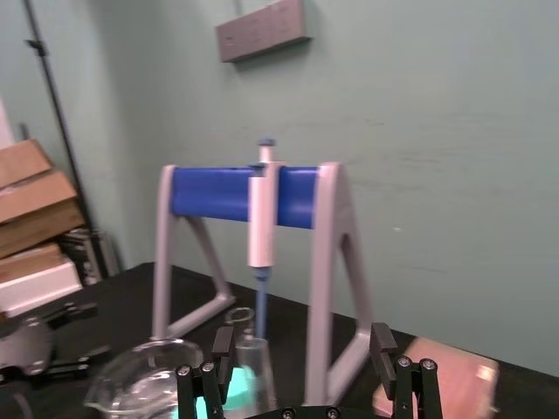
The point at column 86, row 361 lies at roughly 38cm from the camera.
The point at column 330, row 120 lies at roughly 79cm from the camera.
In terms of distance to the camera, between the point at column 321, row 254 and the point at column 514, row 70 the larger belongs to the point at column 514, row 70.
